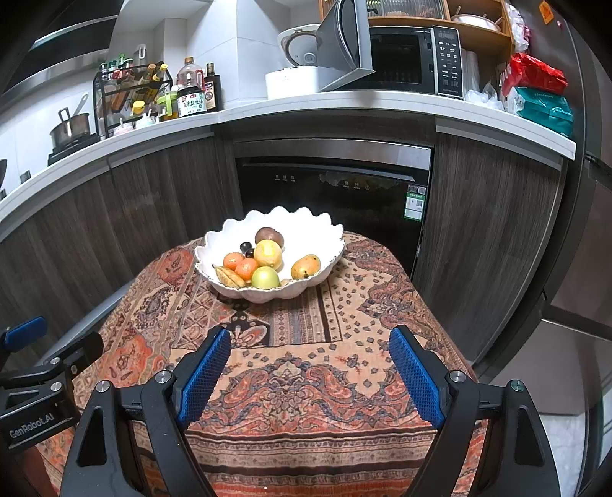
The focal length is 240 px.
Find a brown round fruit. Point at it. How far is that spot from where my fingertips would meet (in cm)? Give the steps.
Where the fingertips would meet: pixel (310, 327), depth: about 12.9 cm
Brown round fruit: pixel (266, 233), depth: about 48.0 cm
Ahead = object depth - fingertip depth = 48.0 - 12.9 = 35.1 cm
Right of the fingertips: about -8.8 cm
Down from the fingertips: about -9.7 cm
Distance = sqrt(ahead^2 + right^2 + down^2) = sqrt(35.1^2 + (-8.8)^2 + (-9.7)^2) = 37.5 cm
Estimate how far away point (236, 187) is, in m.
0.77
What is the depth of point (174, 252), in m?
0.55
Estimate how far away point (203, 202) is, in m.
0.70
